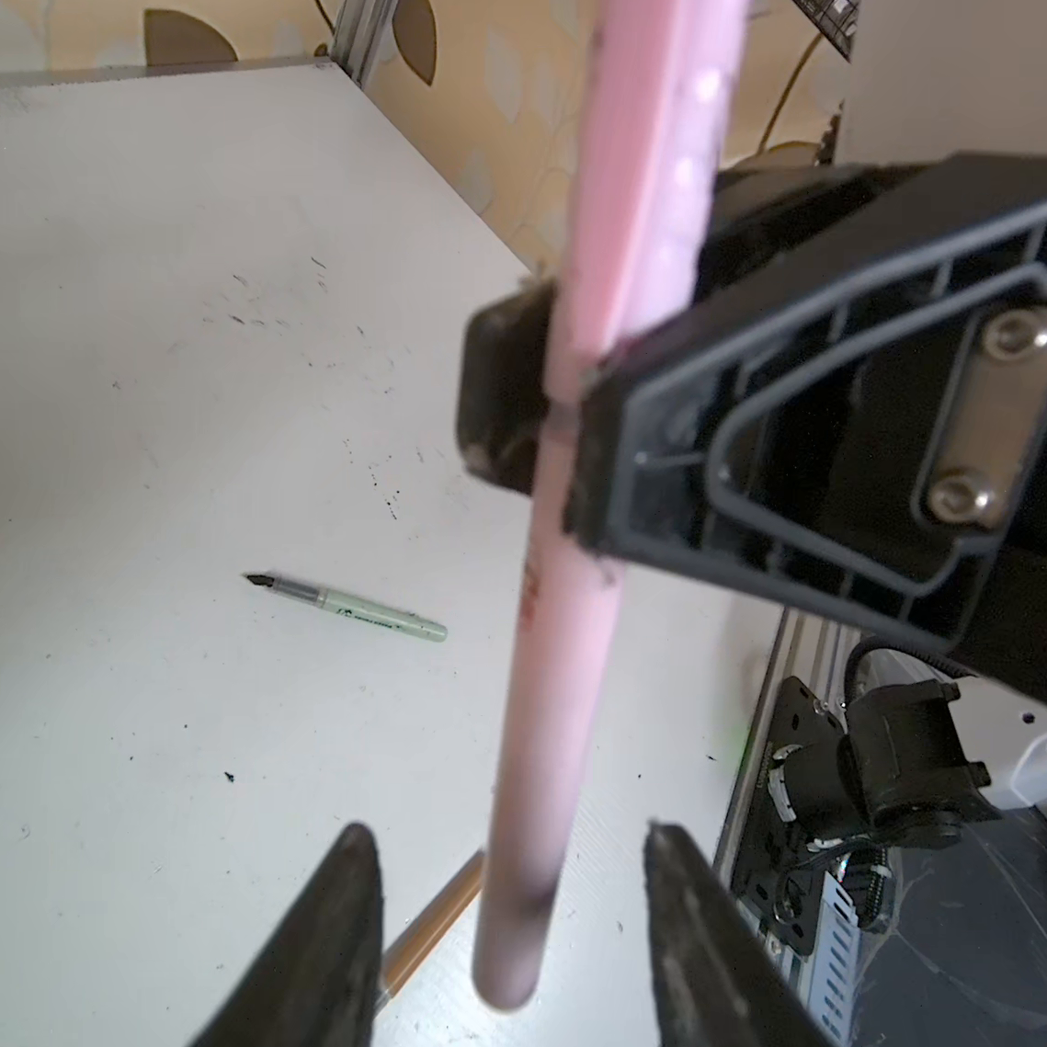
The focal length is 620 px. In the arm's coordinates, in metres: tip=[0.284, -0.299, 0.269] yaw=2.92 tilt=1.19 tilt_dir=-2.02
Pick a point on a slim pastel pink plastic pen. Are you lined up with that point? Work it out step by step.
Slim pastel pink plastic pen: at (538, 675)
Going straight down, the gripper lands at: (225, 971)
Offset right in the picture ≈ -0.019 m (measured in the arm's xy plane; from this camera angle, the point appears right of the landing spot)
Offset up in the picture ≈ 0.010 m
Picture right, in the arm's axes = (cos(yaw), sin(yaw)) = (cos(2.92), sin(2.92)) = (-0.976, 0.220)
Picture up, in the arm's axes = (-sin(yaw), cos(yaw)) = (-0.220, -0.976)
Move = offset right * picture right + offset up * picture up = -0.019 * (-0.976, 0.220) + 0.010 * (-0.220, -0.976) = (0.016, -0.014) m
Goal = tip + move = (0.284, -0.299) + (0.016, -0.014) = (0.300, -0.313) m
Distance to move = sqrt(0.016^2 + (-0.014)^2) = 0.021 m
Lined up (within 0.02 m)? 0.021 >= 0.02, so no
